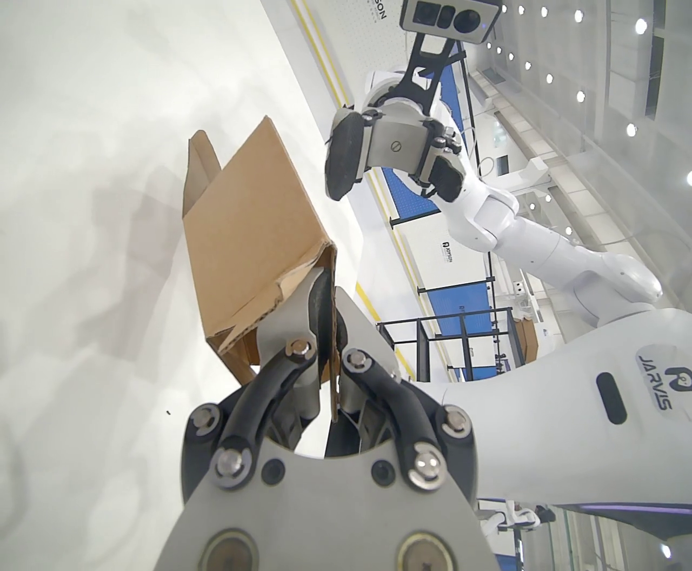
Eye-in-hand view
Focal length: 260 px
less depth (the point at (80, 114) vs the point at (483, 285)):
point at (80, 114)
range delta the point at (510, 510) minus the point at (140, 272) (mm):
3454
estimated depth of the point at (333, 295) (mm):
117
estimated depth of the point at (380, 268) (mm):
2802
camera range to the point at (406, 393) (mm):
76
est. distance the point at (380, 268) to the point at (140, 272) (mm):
2694
